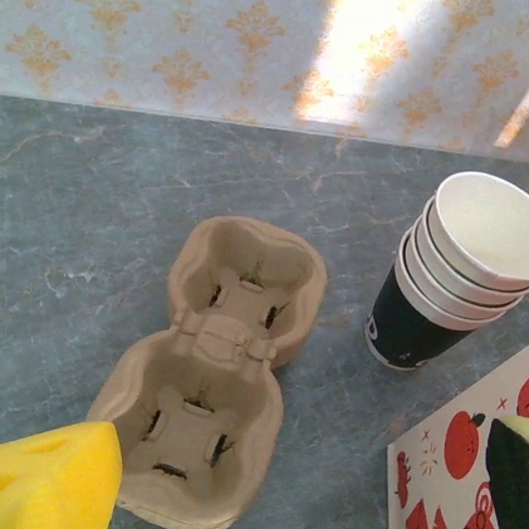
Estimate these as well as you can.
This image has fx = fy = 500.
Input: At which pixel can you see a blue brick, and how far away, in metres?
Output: I don't see a blue brick.
Input: does the brown two-cup cardboard carrier located at [214, 373] fall within 0.46 m of gripper tips
Output: Yes
